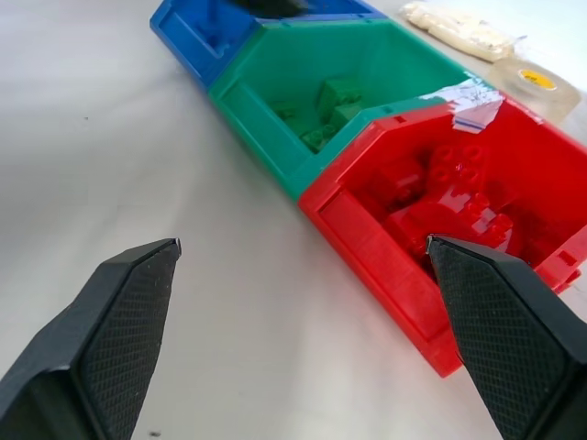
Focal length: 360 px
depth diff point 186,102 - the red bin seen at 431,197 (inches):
3
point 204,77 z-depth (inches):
11
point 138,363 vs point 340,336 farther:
point 340,336
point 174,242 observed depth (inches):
4
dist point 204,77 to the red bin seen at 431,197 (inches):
7
